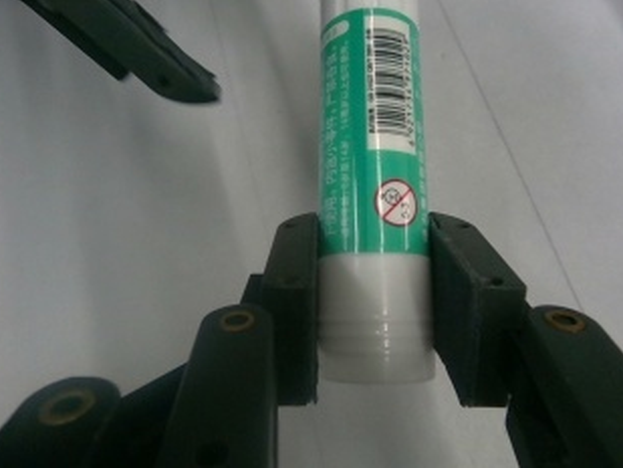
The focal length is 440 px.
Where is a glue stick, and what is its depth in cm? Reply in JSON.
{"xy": [374, 261], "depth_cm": 7.6}
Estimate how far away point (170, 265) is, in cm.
15.4
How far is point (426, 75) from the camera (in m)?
0.17
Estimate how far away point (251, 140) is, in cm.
16.7
